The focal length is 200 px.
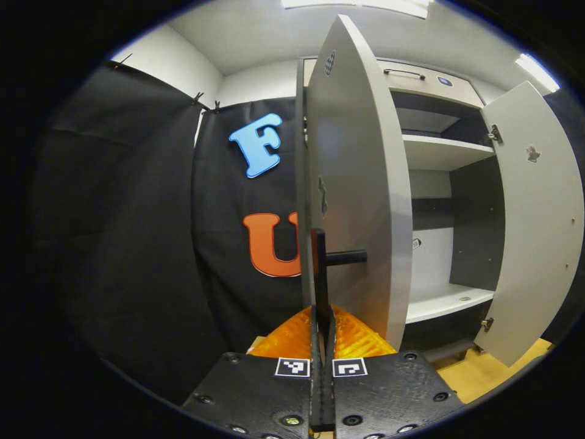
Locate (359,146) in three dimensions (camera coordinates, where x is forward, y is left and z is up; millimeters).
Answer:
(136, -51, 66)

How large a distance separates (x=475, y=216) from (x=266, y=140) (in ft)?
2.845

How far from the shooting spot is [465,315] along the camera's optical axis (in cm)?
35.6

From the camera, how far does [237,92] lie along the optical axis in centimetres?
107.6

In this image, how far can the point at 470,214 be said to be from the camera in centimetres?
40.2

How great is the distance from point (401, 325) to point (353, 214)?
10.5 cm

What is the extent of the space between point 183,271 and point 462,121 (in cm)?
118.3

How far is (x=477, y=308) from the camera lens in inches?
12.03

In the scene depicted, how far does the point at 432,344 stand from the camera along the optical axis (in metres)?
0.377

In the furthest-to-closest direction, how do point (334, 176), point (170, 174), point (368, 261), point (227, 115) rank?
1. point (227, 115)
2. point (170, 174)
3. point (334, 176)
4. point (368, 261)

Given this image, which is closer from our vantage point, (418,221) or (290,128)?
(418,221)

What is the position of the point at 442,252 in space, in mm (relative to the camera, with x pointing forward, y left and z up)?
(508, -499, -130)

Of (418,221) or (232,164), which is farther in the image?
(232,164)

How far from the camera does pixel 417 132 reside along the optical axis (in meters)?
0.517

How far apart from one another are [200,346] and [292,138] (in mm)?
1155

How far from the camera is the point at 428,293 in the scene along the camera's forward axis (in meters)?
0.475

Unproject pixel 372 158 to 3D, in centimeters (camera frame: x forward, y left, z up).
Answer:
(11.9, -5.3, 4.8)

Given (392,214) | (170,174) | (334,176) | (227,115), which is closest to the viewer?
(392,214)

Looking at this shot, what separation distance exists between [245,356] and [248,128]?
955 mm

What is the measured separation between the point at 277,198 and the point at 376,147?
70.2 cm

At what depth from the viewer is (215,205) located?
821mm

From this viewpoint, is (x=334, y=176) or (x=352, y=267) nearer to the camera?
(x=352, y=267)

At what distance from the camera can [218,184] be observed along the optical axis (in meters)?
0.825
